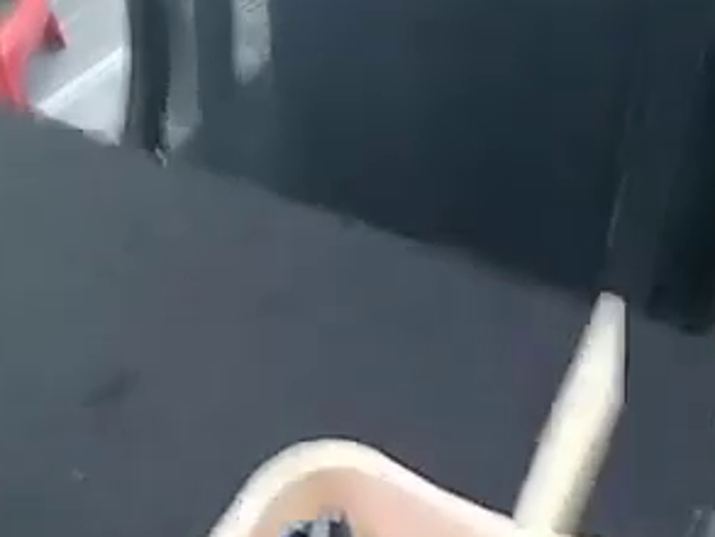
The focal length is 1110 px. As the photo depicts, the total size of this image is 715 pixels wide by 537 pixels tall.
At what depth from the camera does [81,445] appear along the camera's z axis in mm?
386

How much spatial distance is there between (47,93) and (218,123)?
82.2 centimetres

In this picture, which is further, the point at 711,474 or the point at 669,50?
the point at 669,50

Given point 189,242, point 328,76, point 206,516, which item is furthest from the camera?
point 328,76

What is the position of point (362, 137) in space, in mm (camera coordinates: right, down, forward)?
(4, -85, 734)

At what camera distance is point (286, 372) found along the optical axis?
40.4 cm

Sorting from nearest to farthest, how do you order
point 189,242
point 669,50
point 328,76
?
1. point 189,242
2. point 669,50
3. point 328,76

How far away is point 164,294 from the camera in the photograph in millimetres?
437

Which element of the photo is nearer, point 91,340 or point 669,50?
point 91,340

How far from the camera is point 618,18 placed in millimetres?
598

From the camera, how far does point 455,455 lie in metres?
0.37

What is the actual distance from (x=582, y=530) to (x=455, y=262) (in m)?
0.13

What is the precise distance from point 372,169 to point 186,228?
0.29m

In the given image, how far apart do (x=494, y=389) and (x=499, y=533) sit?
7.44 inches

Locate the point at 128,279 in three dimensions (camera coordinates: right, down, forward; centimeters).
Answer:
(-9.0, 0.5, 44.4)

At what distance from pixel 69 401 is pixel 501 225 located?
37.7 centimetres

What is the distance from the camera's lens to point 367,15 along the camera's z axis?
0.68 metres

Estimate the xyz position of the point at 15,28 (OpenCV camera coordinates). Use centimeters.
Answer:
(-46.0, -32.3, 156.5)

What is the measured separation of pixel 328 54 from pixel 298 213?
0.885 ft

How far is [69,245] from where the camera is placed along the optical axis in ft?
1.51

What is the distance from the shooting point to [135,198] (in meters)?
0.48

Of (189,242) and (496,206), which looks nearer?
(189,242)

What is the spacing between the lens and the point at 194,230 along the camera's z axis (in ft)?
1.51
